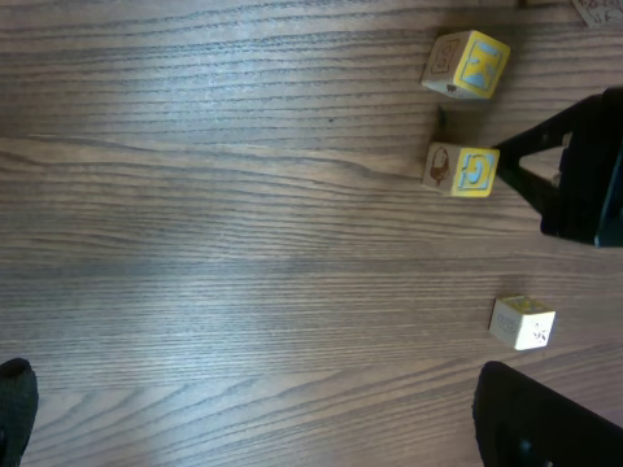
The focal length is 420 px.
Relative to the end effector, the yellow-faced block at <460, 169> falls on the right.
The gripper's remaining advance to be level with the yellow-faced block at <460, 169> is 6.9 inches.
